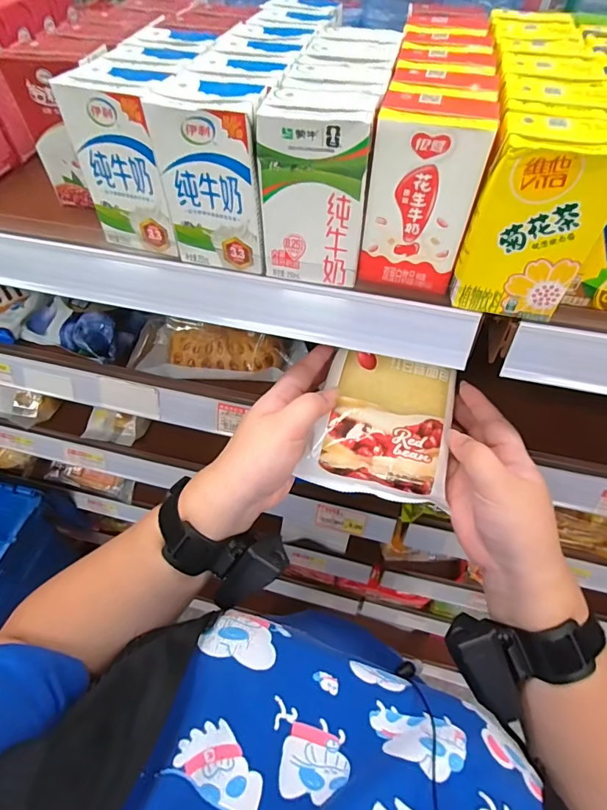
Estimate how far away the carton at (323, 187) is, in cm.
28.5
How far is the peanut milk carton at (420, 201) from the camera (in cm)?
28.5
